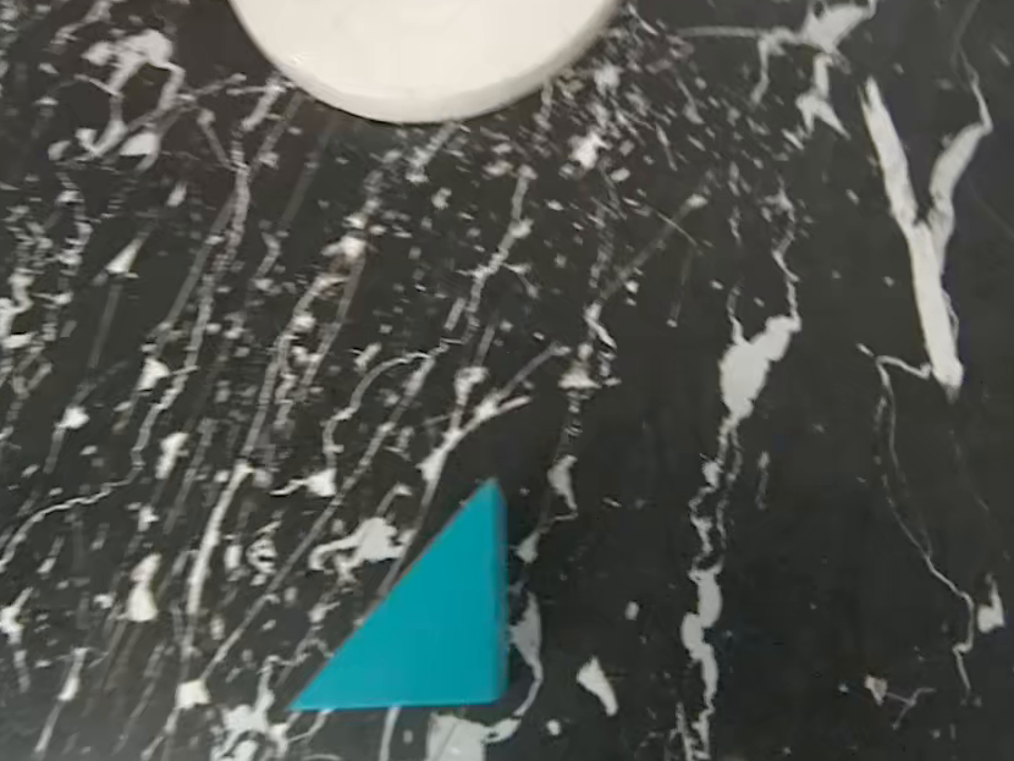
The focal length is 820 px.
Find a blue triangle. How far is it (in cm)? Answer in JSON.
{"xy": [424, 654], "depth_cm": 15.8}
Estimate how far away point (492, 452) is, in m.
0.201
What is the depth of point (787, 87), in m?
0.226
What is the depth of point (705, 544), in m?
0.191
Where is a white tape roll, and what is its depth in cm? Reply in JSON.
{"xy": [431, 43], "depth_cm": 22.5}
